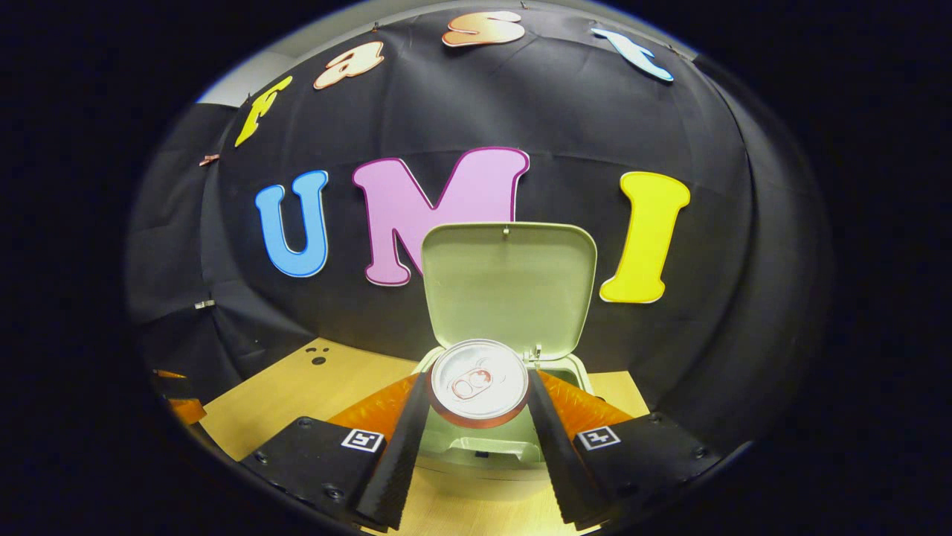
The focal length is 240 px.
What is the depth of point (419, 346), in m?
0.609
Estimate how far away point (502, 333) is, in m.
0.295
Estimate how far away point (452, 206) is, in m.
0.394
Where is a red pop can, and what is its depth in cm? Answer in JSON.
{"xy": [477, 382], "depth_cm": 11.6}
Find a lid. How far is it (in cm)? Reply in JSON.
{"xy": [509, 287], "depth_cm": 26.3}
